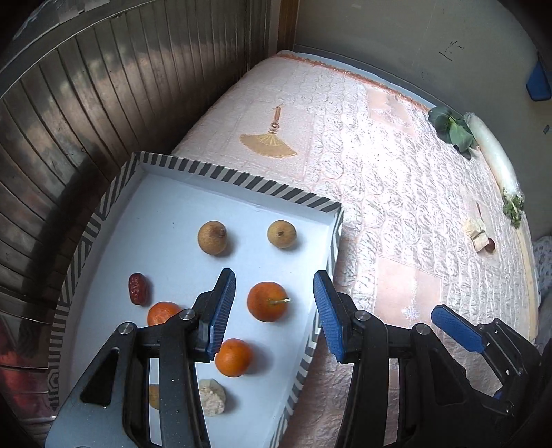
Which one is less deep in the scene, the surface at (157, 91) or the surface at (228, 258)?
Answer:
the surface at (228, 258)
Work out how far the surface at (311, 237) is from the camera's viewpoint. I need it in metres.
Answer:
0.198m
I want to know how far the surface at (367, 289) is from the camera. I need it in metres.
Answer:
0.180m
